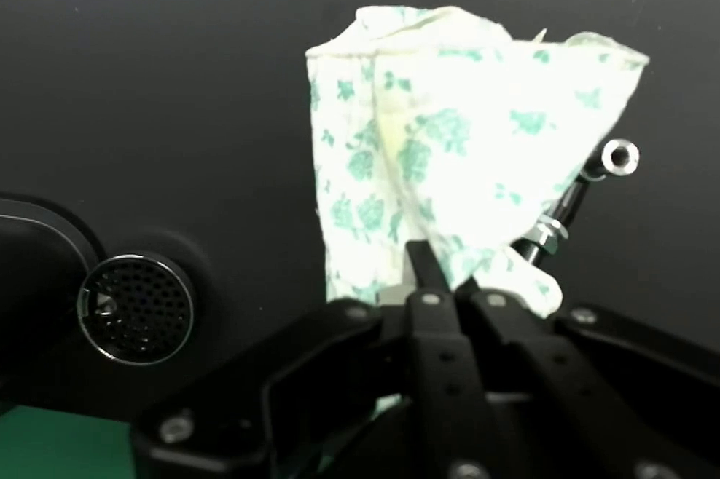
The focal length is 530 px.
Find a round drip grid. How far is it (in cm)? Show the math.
Position in the image: (135, 292)
Edge pixels: (77, 309), (193, 309)
Apparent size = 193 - 77 = 116 px
Actual size ≈ 8.9 cm
Depth = focal length * actual size / apparent size = 530 * 8.9 / 116 = 40.7 cm
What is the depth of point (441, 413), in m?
0.08
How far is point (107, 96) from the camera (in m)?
0.41
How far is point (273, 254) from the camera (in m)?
0.43
